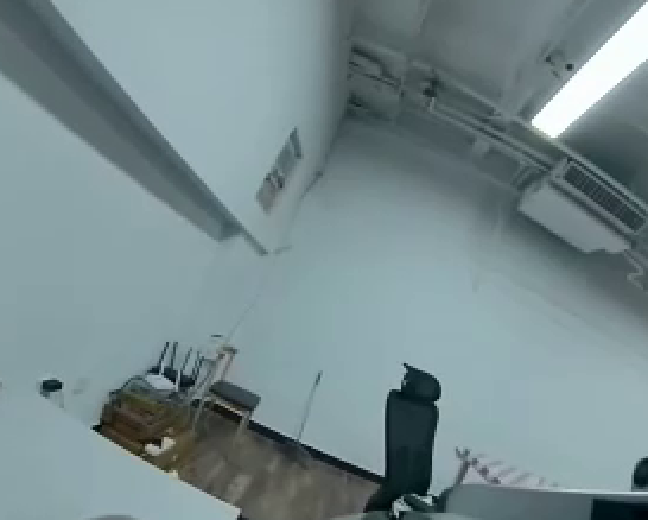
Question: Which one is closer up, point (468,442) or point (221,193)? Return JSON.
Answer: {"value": "point (221,193)"}

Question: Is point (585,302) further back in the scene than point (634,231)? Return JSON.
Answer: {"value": true}

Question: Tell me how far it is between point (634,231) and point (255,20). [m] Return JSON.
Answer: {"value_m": 2.99}

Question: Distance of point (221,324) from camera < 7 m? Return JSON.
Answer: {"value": true}

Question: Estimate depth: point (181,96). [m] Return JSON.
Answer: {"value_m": 1.27}

